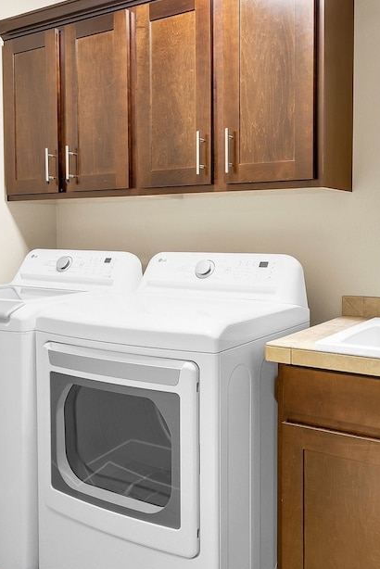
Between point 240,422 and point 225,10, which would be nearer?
point 240,422

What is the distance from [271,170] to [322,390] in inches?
31.3

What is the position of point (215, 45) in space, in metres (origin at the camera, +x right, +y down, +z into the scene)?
(0.09, -0.88, 2.10)

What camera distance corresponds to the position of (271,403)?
1856 millimetres

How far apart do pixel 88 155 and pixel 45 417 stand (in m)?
1.15

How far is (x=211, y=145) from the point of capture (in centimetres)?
214

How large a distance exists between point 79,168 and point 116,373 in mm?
1152

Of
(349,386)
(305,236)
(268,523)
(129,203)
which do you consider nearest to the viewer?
(349,386)

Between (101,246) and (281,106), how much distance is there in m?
1.35

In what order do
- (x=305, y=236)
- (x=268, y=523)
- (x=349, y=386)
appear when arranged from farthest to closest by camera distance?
(x=305, y=236)
(x=268, y=523)
(x=349, y=386)

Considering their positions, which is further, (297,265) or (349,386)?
(297,265)

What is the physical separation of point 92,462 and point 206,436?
1.58ft

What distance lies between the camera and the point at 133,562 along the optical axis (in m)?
1.74

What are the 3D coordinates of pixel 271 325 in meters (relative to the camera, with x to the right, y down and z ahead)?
(0.26, 0.13, 1.84)

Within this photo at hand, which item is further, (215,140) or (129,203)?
(129,203)

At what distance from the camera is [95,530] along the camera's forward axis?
1.82 meters

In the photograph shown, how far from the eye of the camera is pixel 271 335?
6.04ft

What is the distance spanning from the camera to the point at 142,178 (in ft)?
7.66

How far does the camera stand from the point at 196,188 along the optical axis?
2.19m

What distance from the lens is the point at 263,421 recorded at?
5.93 ft

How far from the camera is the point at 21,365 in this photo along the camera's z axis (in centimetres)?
195

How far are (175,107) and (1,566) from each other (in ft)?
5.81

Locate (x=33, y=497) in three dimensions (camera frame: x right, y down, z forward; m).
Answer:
(-0.53, 0.72, 2.01)
